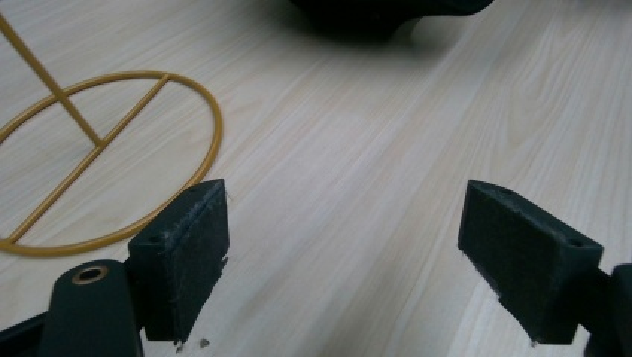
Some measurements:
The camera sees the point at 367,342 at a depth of 5.6 in.
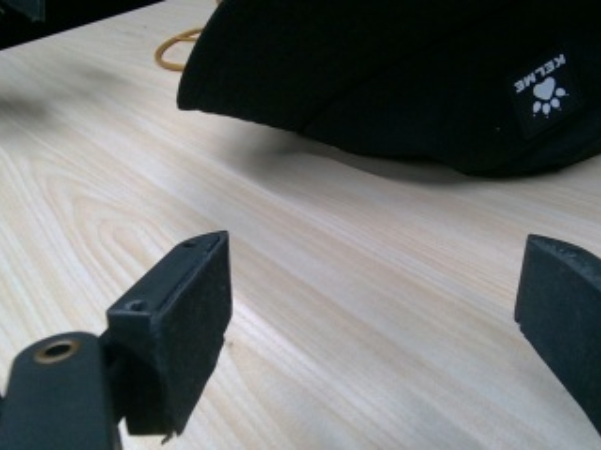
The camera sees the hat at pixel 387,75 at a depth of 7.6 in.
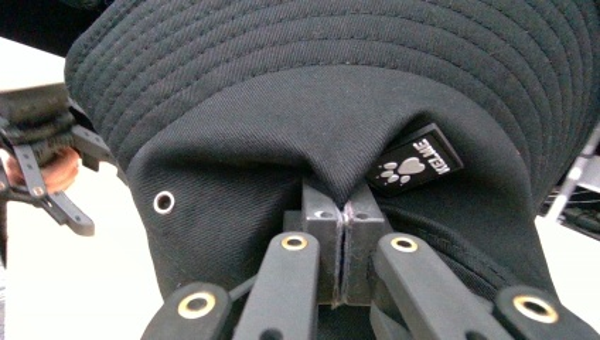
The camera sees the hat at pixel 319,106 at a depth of 3.4 in.
